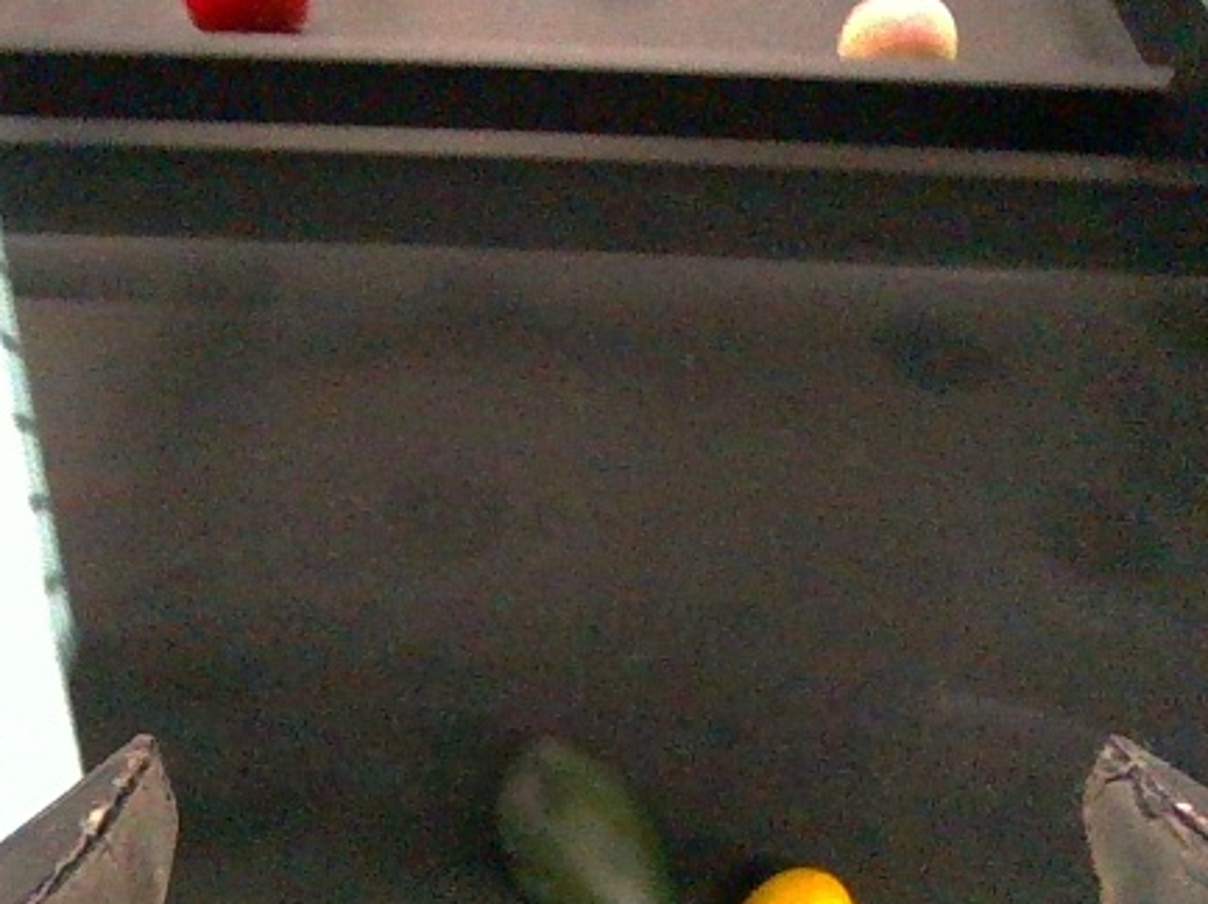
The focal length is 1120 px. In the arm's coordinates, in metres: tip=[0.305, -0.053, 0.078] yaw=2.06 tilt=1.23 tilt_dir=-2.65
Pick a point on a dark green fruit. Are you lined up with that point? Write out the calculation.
Dark green fruit: at (592, 849)
Going straight down, the gripper lands: below the image
Error right in the image ≈ 0.019 m
Error up in the image ≈ 0.131 m
Image right, in the arm's axes = (cos(yaw), sin(yaw)) = (cos(2.06), sin(2.06)) = (-0.470, 0.883)
Image up, in the arm's axes = (-sin(yaw), cos(yaw)) = (-0.883, -0.470)
Move = error right * image right + error up * image up = 0.019 * (-0.470, 0.883) + 0.131 * (-0.883, -0.470) = (-0.125, -0.045) m
New position = tip + move = (0.305, -0.053) + (-0.125, -0.045) = (0.180, -0.098) m
Distance to move = sqrt((-0.125)^2 + (-0.045)^2) = 0.133 m
Lined up (within 0.02 m)? 0.133 >= 0.02, so no
